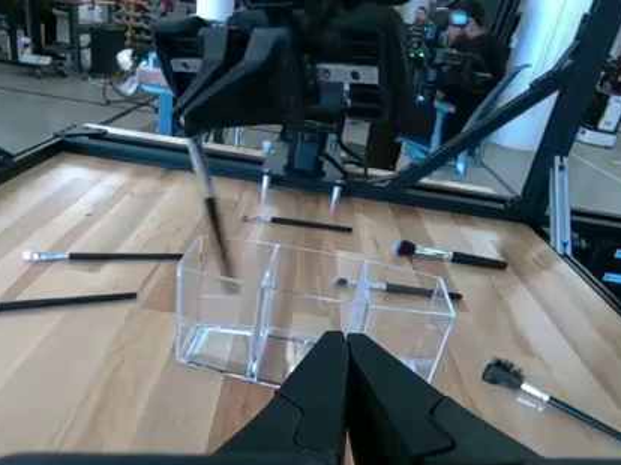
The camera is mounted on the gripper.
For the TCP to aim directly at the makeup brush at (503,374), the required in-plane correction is 5.7 inches to the right and 6.0 inches down.
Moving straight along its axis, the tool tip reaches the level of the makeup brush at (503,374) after 9.5 inches.
